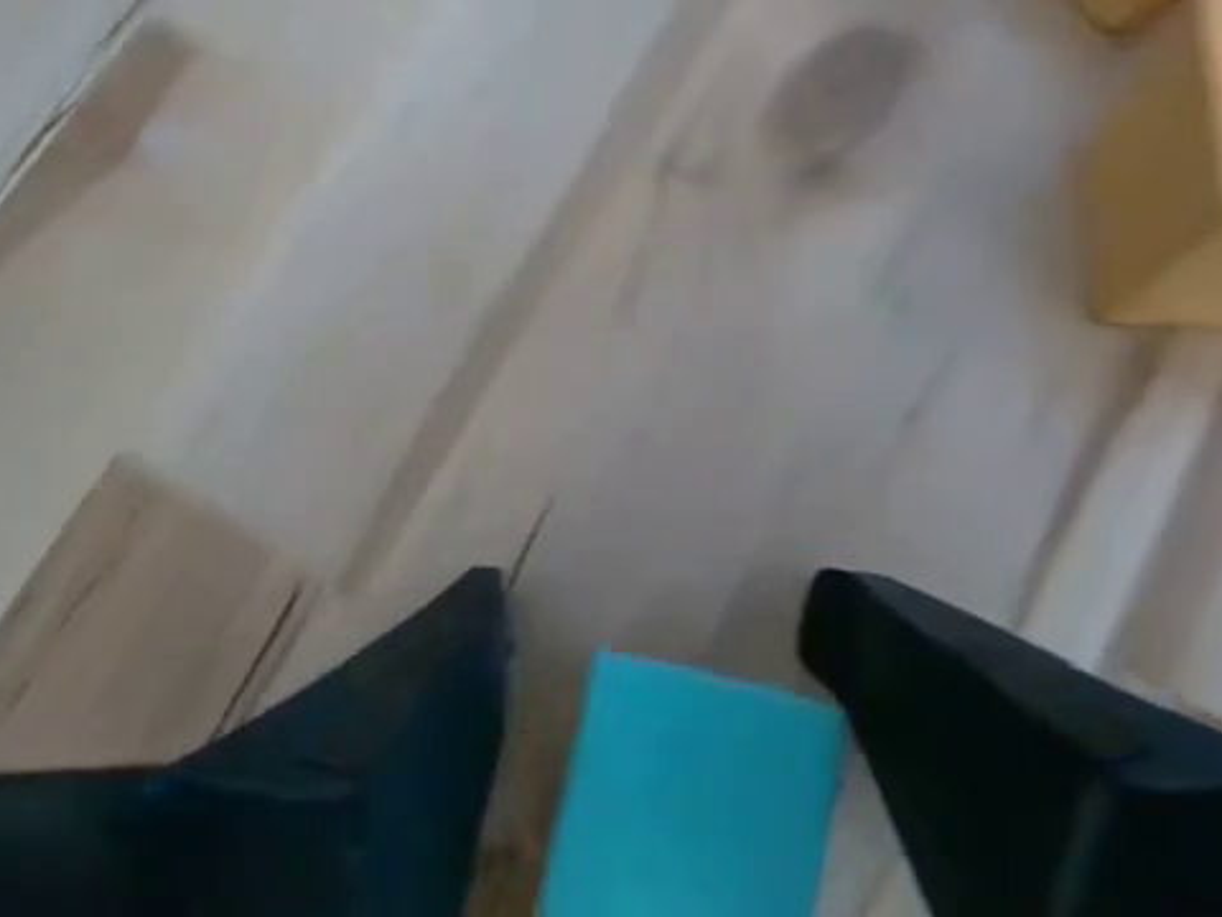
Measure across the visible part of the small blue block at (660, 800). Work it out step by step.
Real span ~ 2.5 cm
Opposite edges: (567, 782), (827, 835)
Span in pixels = sqrt((827 - 567)**2 + (835 - 782)**2) = 265 px
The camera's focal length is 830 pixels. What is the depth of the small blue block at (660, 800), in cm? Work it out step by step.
Depth = focal length * real span / span in pixels = 830 * 2.5 / 265 = 7.8 cm
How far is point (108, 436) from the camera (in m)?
0.097
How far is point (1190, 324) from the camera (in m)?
0.082
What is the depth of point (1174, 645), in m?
0.077
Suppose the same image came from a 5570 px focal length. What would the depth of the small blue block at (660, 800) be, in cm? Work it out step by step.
Depth = focal length * real span / span in pixels = 5570 * 2.5 / 265 = 52.5 cm
